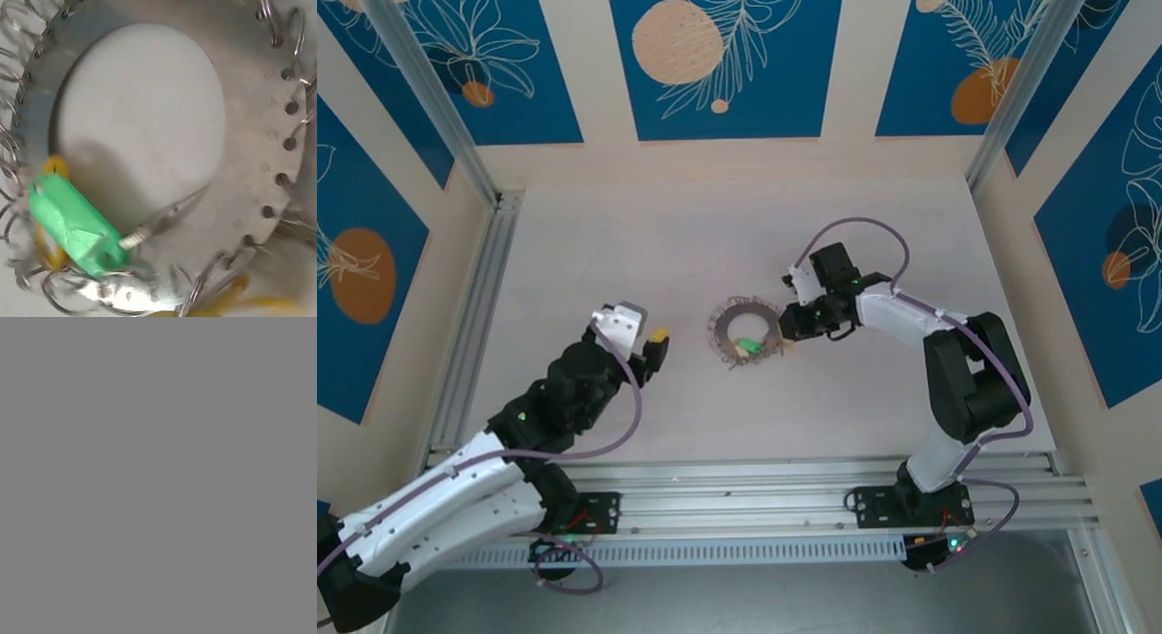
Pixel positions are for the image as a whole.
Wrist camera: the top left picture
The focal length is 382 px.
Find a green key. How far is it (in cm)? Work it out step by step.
Location: (71, 223)
Edge pixels: (35, 181), (115, 268)
Span in the image = √((115 − 35)² + (268 − 181)²) = 118 px
Physical span ≈ 4.7 cm
Depth = focal length × physical span / span in the image = 382 × 4.7 / 118 = 15.2 cm
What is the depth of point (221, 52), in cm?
13.9
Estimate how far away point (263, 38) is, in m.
0.13
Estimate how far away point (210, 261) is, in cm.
13.6
